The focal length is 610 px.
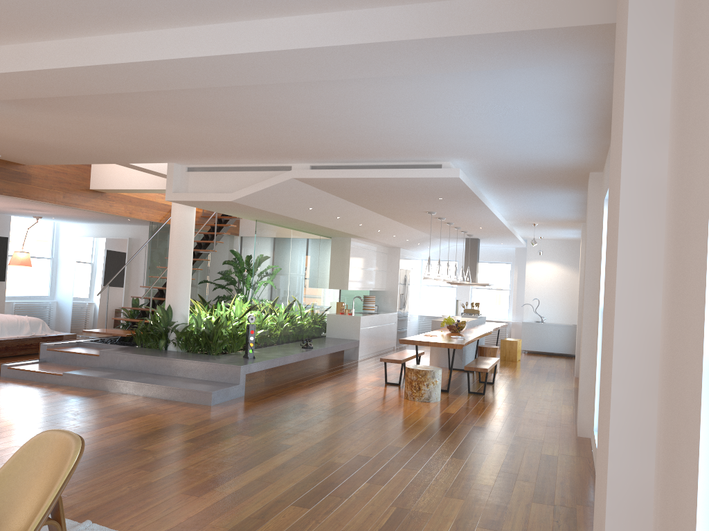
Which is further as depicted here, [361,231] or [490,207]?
[361,231]

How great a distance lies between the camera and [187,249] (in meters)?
8.46

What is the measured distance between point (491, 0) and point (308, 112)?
6.76ft

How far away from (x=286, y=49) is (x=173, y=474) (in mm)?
3022

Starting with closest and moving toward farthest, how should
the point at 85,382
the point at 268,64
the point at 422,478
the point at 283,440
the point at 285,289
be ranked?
the point at 268,64
the point at 422,478
the point at 283,440
the point at 85,382
the point at 285,289

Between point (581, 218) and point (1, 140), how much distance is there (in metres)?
8.41

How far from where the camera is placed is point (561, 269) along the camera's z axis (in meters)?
14.6

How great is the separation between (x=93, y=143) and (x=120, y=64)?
3009 mm

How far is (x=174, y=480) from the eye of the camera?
426cm

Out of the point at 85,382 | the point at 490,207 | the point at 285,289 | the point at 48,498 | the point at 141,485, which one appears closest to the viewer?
the point at 48,498

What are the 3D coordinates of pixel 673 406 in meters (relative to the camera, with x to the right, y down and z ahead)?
(0.79, 0.35, 1.52)

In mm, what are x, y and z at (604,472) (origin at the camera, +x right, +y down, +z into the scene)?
(802, 666, 1973)

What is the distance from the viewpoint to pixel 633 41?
185cm

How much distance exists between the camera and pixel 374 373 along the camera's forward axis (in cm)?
986

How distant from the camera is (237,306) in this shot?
9234 mm

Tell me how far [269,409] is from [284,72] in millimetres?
4179

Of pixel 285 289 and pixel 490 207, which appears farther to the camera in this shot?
pixel 285 289

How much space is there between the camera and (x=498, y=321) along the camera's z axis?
50.3 feet

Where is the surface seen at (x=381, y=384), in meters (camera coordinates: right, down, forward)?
(0.38, 1.70, 8.81)

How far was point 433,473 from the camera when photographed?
187 inches

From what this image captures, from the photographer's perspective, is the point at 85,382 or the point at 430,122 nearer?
the point at 430,122

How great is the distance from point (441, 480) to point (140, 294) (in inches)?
370

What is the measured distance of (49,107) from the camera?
493 centimetres
